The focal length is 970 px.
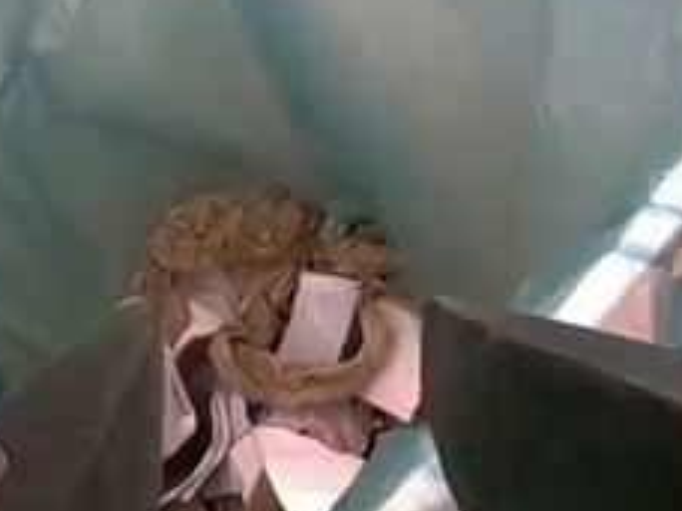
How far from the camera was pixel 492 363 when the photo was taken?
0.295 ft

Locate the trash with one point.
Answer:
(267, 360)

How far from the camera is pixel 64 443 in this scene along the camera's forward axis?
0.072 m

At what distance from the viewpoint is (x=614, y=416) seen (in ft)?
0.247

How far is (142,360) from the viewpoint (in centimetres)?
8.9

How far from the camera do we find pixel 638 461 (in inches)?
2.78

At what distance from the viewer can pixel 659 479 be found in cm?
6.8

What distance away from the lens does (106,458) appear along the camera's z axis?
7.6cm
